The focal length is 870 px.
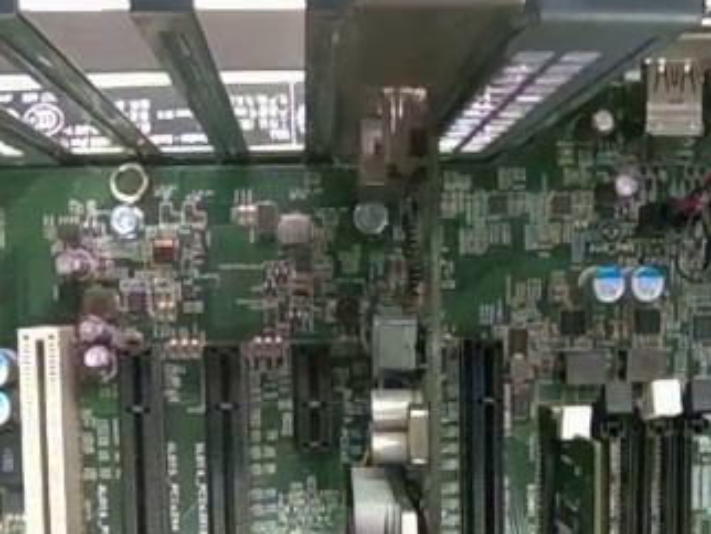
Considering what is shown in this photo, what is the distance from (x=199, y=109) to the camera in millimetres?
159

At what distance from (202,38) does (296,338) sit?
104 millimetres

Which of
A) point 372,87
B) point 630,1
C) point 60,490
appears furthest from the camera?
point 60,490

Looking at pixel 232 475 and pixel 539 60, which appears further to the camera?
pixel 232 475

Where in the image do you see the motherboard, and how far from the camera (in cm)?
[237, 442], 20.8 cm

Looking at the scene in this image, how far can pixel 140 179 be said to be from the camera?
21.0 cm

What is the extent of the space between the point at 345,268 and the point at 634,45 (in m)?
0.106

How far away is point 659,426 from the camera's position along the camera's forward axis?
0.688 ft

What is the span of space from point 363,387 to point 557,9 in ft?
0.401

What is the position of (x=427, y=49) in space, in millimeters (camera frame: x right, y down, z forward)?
(10, -30, 125)

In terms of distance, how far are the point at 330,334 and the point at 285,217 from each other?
0.099 ft

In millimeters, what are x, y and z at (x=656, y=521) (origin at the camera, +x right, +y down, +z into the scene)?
(75, 64, 212)

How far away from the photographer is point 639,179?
0.215 metres

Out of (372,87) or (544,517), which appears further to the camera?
(544,517)

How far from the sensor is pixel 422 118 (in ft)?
0.542

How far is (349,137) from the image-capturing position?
184 millimetres

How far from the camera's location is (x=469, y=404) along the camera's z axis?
0.688 feet

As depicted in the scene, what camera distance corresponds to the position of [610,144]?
21.5cm
